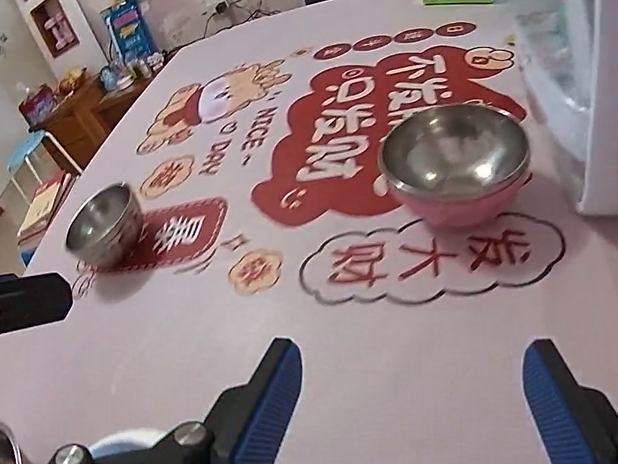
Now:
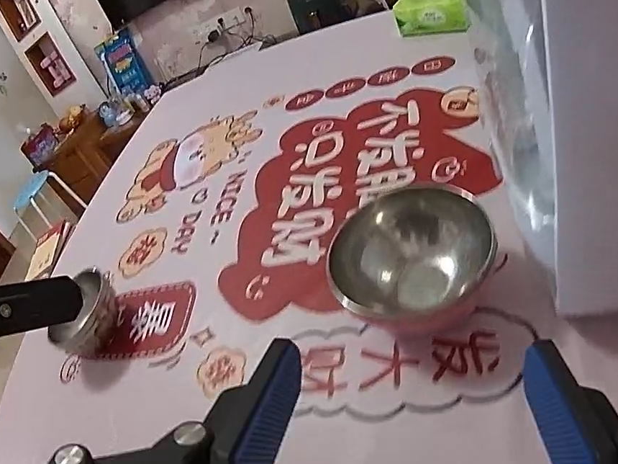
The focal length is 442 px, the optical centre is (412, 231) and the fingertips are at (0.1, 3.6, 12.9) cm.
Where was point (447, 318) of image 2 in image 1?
[491, 203]
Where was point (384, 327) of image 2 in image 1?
[427, 218]
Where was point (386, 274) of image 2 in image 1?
[430, 174]
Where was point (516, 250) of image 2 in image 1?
[543, 168]
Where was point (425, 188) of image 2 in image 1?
[466, 106]
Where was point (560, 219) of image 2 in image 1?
[594, 128]
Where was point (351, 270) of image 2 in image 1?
[400, 164]
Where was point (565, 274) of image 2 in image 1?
[592, 176]
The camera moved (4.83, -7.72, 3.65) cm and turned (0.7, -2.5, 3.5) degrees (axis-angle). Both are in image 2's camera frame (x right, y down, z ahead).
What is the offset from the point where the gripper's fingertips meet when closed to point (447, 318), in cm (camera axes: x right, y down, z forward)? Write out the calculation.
In image 1: (491, 203)
Lens distortion: small
With the camera's turn undone = (491, 203) rotated by (-0.7, 2.5, -3.5) degrees = (509, 203)
Disparity in y = 203 − 318 = -115 px
Pixels from centre = 203 − 231 = -28 px
Depth = (focal length × move down − pixels from centre × move ahead) / disparity = (442 × (-7.72) − (-28) × 3.65) / (-115) = (-3412.24 − (-102.2)) / (-115) = -3310.04 / (-115) = 28.8 cm
Right of the camera = (x − centre x) × depth / focal length = (447 − 412) × 28.8 / 442 = 2.3 cm
Down from the camera = (y − centre y) × depth / focal length = (318 − 231) × 28.8 / 442 = 5.7 cm
From the fingertips = (right, down, depth) − fingertips = (2.3, 5.7, 28.8) − (0.1, 3.6, 12.9) = (2.2, 2.1, 15.9) cm
Between the fingers? no
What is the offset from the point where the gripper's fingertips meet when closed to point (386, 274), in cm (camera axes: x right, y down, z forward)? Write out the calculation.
In image 1: (430, 174)
Lens distortion: small
With the camera's turn undone = (430, 174) rotated by (-0.7, 2.5, -3.5) degrees = (446, 178)
Disparity in y = 178 − 274 = -96 px
Pixels from centre = 178 − 231 = -53 px
Depth = (focal length × move down − pixels from centre × move ahead) / disparity = (442 × (-7.72) − (-53) × 3.65) / (-96) = (-3412.24 − (-193.45)) / (-96) = -3218.79 / (-96) = 33.5 cm
Right of the camera = (x − centre x) × depth / focal length = (386 − 412) × 33.5 / 442 = -2.0 cm
Down from the camera = (y − centre y) × depth / focal length = (274 − 231) × 33.5 / 442 = 3.3 cm
From the fingertips = (right, down, depth) − fingertips = (-2.0, 3.3, 33.5) − (0.1, 3.6, 12.9) = (-2.1, -0.3, 20.6) cm
Between the fingers? no
